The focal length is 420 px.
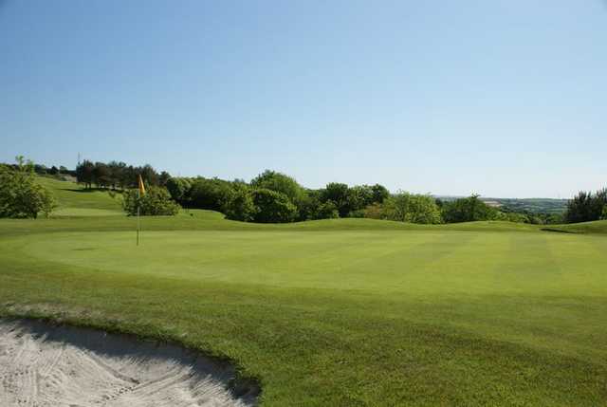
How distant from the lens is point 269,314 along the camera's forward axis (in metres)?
7.29

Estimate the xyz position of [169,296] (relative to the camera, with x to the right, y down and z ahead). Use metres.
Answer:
(-2.74, 1.90, 8.65)

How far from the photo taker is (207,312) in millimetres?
7527

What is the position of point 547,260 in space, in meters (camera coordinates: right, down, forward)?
(7.53, 1.75, 13.06)

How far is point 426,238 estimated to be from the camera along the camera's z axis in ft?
68.4

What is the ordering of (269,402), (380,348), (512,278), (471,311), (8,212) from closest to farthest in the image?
(269,402) → (380,348) → (471,311) → (512,278) → (8,212)

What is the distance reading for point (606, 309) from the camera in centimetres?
743

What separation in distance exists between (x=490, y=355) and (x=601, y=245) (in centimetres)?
1498

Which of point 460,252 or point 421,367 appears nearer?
point 421,367

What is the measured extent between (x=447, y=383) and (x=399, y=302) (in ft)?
9.60

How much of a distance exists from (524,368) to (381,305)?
9.04 ft

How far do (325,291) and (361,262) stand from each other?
4.21m

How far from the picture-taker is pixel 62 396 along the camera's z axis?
5.98 m

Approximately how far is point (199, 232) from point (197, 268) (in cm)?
1219

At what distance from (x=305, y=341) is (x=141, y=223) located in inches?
943

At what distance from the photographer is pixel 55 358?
688cm

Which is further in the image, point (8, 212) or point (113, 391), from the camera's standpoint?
point (8, 212)

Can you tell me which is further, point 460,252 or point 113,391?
point 460,252

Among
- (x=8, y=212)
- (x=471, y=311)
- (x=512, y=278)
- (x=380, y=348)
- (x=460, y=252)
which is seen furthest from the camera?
(x=8, y=212)

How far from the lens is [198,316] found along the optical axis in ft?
24.2

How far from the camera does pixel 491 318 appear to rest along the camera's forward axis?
700cm

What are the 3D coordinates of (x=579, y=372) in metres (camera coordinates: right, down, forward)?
(3.37, 2.06, 5.18)

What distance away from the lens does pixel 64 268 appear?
11.6 metres
